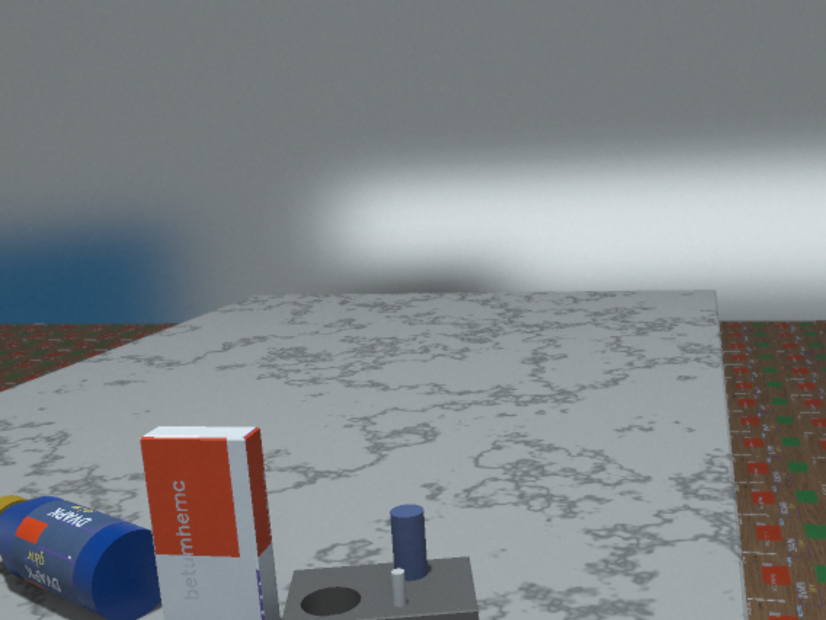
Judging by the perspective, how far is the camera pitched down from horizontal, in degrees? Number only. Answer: 10
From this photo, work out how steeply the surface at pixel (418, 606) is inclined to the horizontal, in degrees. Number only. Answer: 0
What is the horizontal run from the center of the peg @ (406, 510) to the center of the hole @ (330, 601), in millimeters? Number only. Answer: 40
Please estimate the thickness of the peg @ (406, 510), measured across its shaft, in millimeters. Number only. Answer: 15
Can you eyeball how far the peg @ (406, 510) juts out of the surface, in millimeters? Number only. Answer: 30
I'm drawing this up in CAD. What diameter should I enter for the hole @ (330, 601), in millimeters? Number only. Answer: 25
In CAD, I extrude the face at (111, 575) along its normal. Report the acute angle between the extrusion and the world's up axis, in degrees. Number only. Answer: 90
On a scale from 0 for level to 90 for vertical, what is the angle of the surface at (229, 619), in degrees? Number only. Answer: 90
